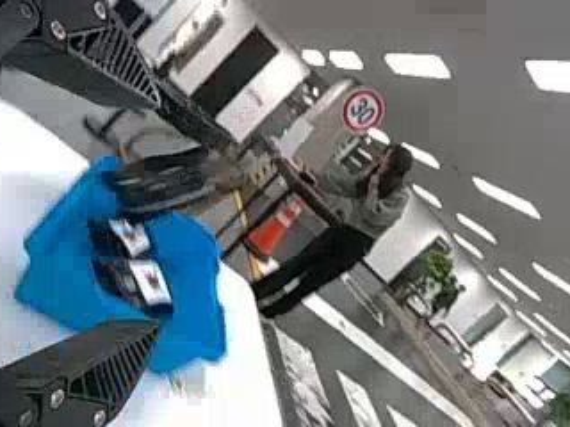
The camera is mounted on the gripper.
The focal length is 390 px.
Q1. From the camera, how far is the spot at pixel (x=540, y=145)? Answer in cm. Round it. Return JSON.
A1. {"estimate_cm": 336}

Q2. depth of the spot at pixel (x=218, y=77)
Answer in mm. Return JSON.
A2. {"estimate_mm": 6188}

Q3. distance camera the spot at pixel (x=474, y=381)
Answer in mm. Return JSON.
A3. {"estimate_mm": 5679}

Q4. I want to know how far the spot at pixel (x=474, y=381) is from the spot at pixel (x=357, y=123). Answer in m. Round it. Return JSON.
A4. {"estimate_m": 4.49}

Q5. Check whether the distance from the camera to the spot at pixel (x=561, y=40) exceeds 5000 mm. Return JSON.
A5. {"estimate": false}

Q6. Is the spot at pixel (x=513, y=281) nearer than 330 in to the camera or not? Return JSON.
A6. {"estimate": true}

